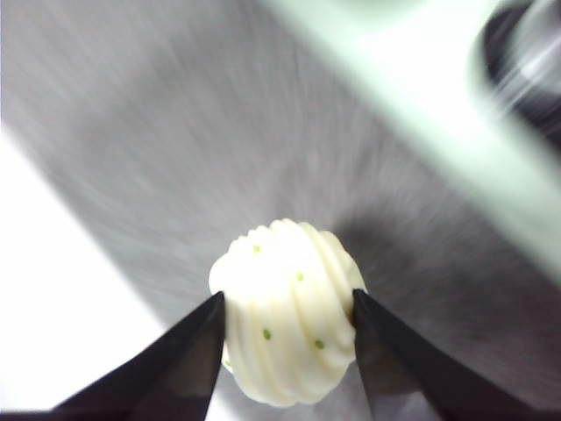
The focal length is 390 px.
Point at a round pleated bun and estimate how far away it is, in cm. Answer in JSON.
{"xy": [285, 307], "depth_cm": 11.0}
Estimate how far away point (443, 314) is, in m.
0.182
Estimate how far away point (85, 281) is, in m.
0.214
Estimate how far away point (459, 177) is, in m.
0.144
